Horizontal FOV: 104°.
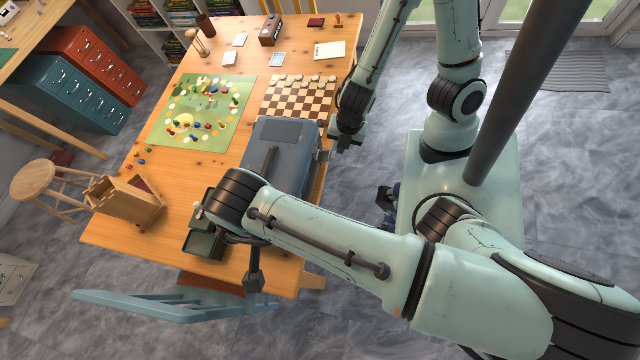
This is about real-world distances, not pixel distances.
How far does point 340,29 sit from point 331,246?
125.9 centimetres

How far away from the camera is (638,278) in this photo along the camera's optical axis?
1.22 metres

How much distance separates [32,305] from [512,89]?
9.250ft

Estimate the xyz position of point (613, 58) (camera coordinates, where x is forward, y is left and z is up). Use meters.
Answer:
(1.714, -1.995, 0.826)

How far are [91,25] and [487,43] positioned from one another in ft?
11.81

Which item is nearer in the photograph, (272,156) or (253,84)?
(272,156)

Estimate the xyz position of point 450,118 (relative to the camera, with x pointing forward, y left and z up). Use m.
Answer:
(0.626, -0.324, 0.153)

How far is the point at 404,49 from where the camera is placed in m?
2.08

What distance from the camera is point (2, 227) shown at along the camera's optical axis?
6.761 ft

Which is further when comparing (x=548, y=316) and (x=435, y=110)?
(x=435, y=110)

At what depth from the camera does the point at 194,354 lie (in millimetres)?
1430

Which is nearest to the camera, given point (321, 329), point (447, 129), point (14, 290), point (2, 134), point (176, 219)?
point (447, 129)

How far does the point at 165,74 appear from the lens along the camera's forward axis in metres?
2.50

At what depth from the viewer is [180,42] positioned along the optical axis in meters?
2.28

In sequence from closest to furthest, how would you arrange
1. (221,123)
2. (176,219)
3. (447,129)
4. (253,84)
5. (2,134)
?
(447,129) → (176,219) → (221,123) → (253,84) → (2,134)

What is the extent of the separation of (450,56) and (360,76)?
215mm

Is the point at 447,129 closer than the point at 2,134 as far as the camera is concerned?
Yes

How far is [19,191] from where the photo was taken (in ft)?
5.15

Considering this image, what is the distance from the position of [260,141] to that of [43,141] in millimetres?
2613

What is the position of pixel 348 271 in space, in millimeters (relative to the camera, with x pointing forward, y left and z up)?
(206, -23, -75)

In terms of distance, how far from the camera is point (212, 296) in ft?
3.58

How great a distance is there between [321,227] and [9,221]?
10.443 ft

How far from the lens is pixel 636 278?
122.1 centimetres
